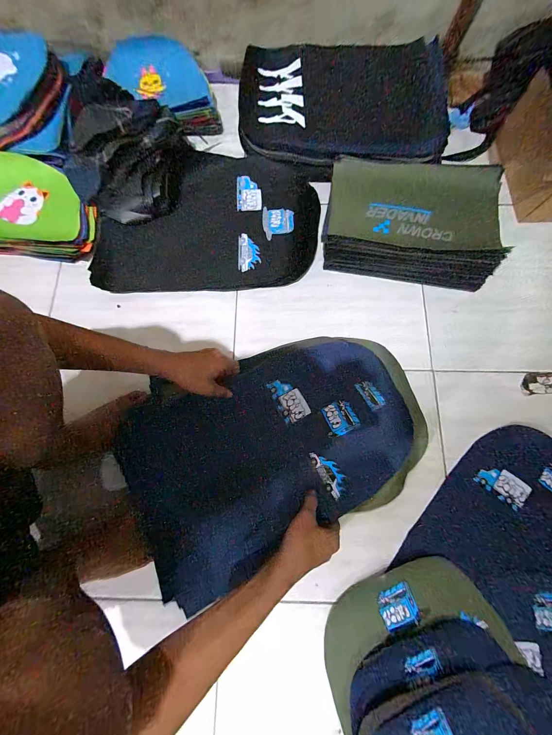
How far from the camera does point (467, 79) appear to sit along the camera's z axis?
0.661 m

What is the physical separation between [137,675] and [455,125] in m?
1.163

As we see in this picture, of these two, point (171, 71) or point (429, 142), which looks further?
point (171, 71)

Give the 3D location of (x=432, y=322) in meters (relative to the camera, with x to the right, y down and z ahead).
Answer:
(0.324, -0.094, 0.571)

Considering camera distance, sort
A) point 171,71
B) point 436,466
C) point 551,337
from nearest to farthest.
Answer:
1. point 436,466
2. point 551,337
3. point 171,71

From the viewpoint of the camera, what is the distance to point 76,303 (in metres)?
0.586

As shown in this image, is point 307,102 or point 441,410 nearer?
point 441,410

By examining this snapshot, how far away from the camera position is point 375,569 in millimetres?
466

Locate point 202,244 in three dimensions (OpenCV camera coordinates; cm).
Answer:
(-16.3, -27.5, 61.4)

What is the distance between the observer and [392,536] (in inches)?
18.92

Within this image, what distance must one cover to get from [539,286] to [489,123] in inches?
16.44

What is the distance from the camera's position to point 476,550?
465mm

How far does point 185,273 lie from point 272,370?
11.57 inches

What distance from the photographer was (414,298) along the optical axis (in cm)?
58.0

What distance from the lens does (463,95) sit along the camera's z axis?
67.0cm

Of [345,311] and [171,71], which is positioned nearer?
[345,311]

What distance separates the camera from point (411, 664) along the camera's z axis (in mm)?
431

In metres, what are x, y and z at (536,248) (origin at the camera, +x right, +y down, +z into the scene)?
(0.573, -0.263, 0.607)

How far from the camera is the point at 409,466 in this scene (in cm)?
48.4

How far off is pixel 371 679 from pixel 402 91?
1.069 meters

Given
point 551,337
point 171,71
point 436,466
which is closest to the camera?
point 436,466

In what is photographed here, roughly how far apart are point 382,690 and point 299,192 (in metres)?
0.924

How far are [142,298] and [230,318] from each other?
0.199 meters
